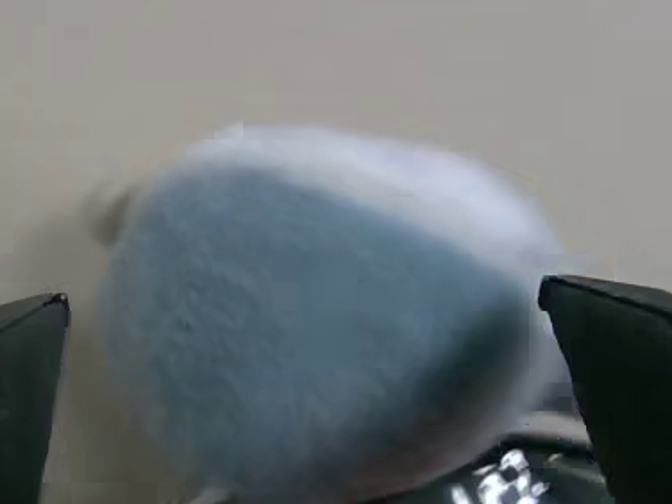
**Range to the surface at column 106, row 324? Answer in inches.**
The surface at column 106, row 324 sits about 4.1 inches away.

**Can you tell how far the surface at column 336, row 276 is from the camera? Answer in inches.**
Roughly 3.8 inches from the viewpoint.

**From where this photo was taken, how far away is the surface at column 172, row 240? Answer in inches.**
About 3.9 inches.

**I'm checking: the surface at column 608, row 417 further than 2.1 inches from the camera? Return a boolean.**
True

